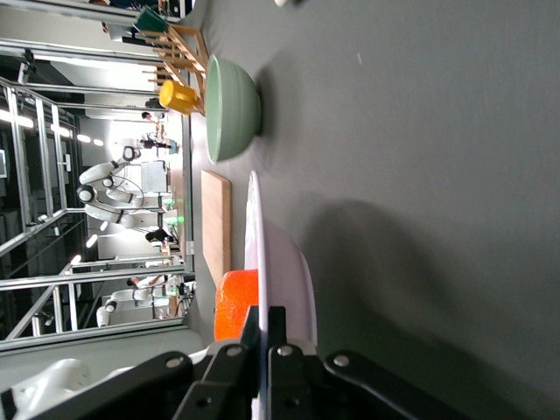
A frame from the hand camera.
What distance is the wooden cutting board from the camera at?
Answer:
The camera sees the wooden cutting board at a depth of 0.688 m.
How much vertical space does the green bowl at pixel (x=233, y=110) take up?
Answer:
The green bowl at pixel (x=233, y=110) stands 0.055 m high.
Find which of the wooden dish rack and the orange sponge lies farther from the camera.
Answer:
Between the wooden dish rack and the orange sponge, the more distant from the lens is the wooden dish rack.
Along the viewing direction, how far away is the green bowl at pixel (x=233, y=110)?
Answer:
The camera sees the green bowl at pixel (x=233, y=110) at a depth of 0.388 m.
